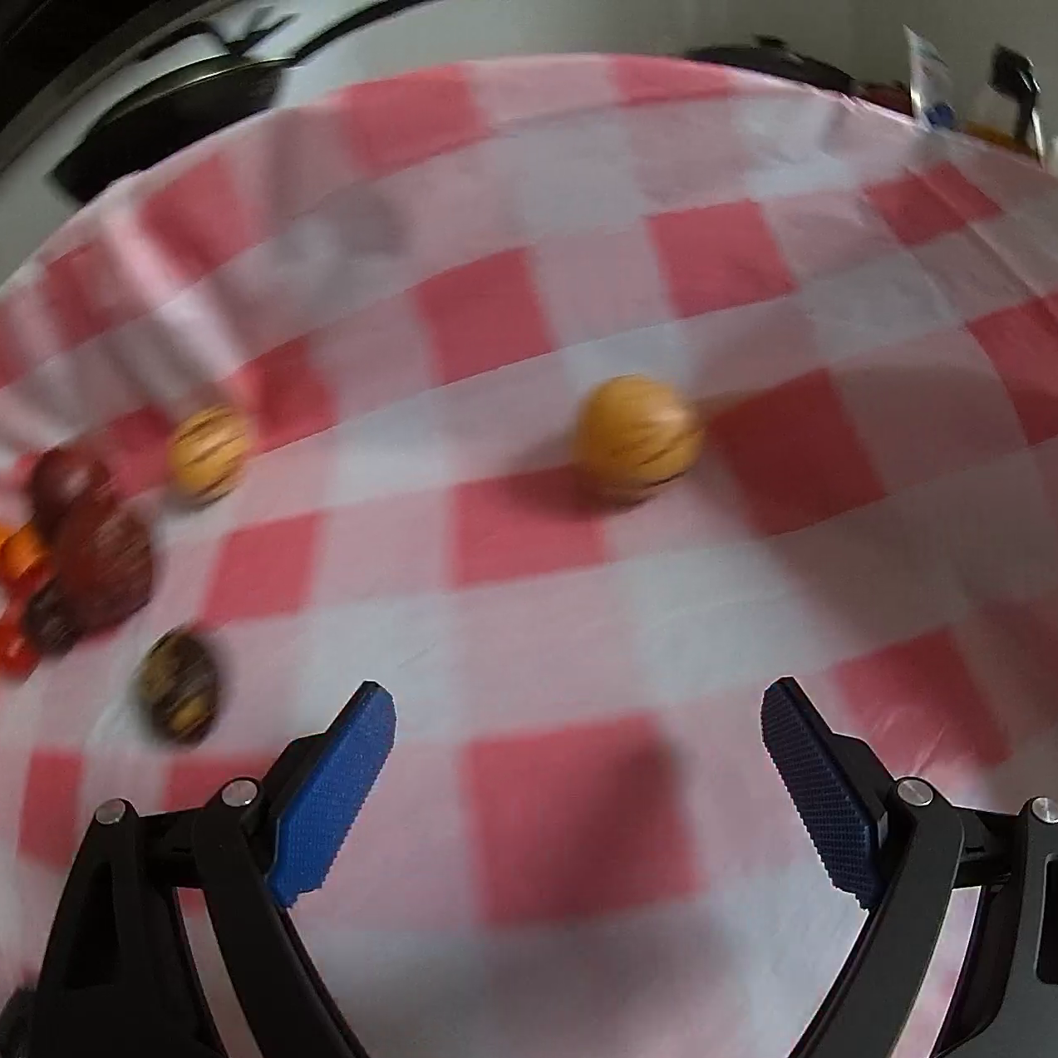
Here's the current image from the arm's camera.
For a two-finger grasp, how wide is the striped yellow fruit located at (x=638, y=439) (mm)? Answer in JSON.
=> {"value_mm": 50}
Tell me which of the checked cloth located at (x=578, y=832) and the striped yellow fruit located at (x=638, y=439) sits nearer to the lens. Answer in JSON.
=> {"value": "checked cloth"}
How far is the dark fruit located at (x=179, y=686) from me, looking through this camera (mm)? Answer in JSON.
=> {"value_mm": 132}
